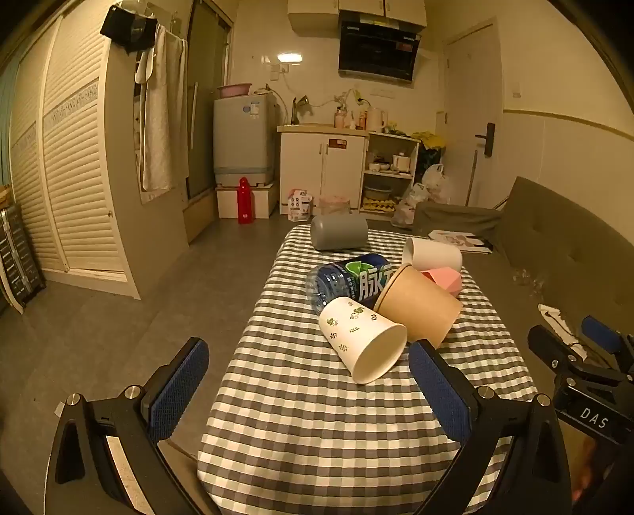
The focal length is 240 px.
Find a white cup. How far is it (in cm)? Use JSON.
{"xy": [368, 342], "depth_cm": 20.0}
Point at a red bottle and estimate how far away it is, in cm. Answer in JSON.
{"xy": [245, 210], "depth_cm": 190.0}
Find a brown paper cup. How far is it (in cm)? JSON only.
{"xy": [412, 301], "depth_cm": 23.6}
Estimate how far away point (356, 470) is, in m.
0.147
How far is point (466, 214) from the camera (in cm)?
110.9
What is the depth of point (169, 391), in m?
0.070
